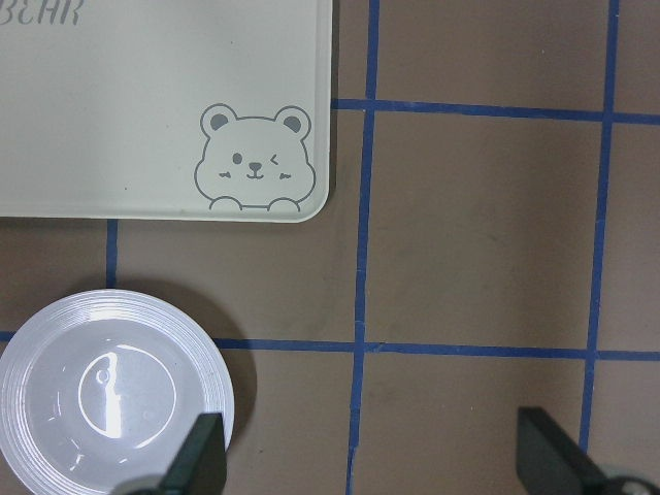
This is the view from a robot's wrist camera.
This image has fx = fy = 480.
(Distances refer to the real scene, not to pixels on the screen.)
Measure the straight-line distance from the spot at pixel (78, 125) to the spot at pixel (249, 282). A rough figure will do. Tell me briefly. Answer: Best guess: 22 cm.
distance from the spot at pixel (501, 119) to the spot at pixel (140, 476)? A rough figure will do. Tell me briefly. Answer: Somewhere around 50 cm.
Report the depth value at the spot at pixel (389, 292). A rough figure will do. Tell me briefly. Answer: Approximately 48 cm.
